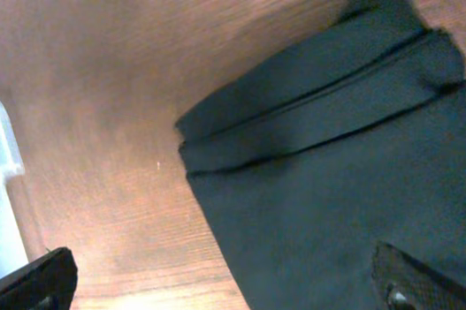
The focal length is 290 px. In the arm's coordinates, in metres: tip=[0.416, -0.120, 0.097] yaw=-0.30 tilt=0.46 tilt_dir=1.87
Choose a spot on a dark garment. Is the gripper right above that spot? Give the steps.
Dark garment: at (393, 185)
Where the gripper would land: (253, 201)
Offset right in the picture ≈ 0.084 m
Offset up in the picture ≈ 0.015 m
Picture right, in the arm's axes = (cos(yaw), sin(yaw)) = (cos(-0.30), sin(-0.30)) = (0.955, -0.296)
Picture up, in the arm's axes = (-sin(yaw), cos(yaw)) = (0.296, 0.955)
Move = offset right * picture right + offset up * picture up = 0.084 * (0.955, -0.296) + 0.015 * (0.296, 0.955) = (0.085, -0.011) m
New position = tip + move = (0.416, -0.120) + (0.085, -0.011) = (0.501, -0.131) m
Length of the move = sqrt(0.085^2 + (-0.011)^2) = 0.086 m
Lined up (within 0.02 m)? 0.086 >= 0.02, so no
